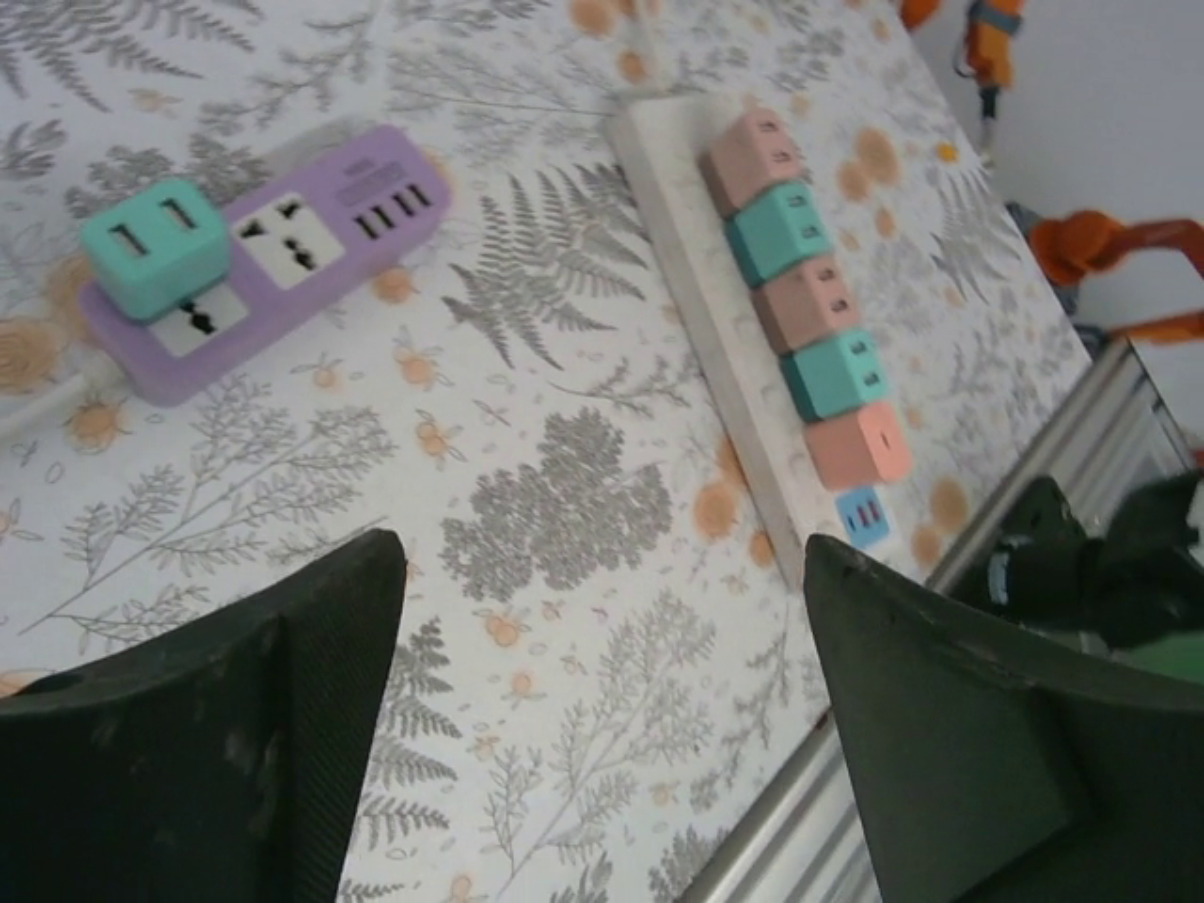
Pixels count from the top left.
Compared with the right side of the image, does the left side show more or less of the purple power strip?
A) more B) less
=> A)
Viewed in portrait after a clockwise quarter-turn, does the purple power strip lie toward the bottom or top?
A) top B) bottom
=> A)
